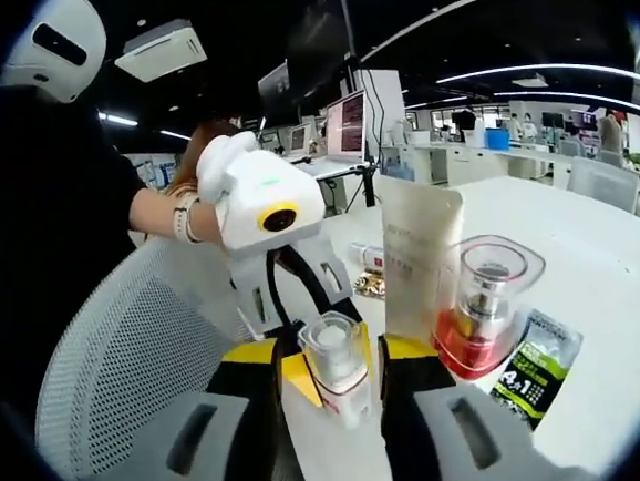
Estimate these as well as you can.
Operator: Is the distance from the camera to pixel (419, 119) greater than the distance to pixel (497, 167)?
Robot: yes
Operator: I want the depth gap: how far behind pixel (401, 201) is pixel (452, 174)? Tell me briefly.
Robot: About 252 centimeters further away.
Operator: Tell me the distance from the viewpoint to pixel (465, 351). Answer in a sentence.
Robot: Its depth is about 7 centimeters.
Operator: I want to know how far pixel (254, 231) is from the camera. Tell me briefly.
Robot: Around 15 centimeters.
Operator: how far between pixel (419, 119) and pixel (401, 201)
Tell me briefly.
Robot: Roughly 597 centimeters.
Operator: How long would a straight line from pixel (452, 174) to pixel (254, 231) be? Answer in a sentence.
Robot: My estimate is 317 centimeters.
